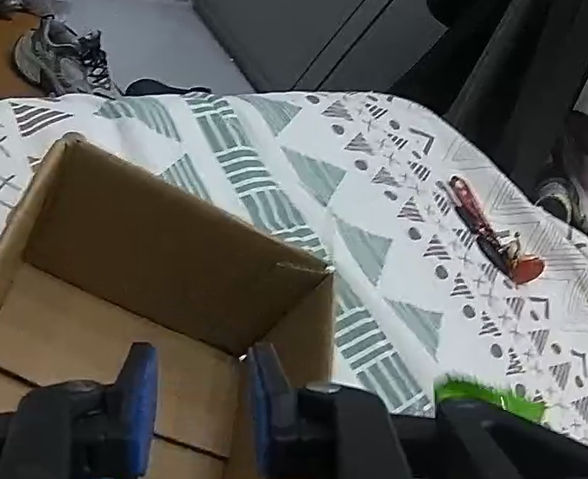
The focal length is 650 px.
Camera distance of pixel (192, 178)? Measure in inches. 18.5
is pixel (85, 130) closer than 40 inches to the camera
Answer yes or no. yes
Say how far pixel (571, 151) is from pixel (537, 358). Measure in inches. 19.6
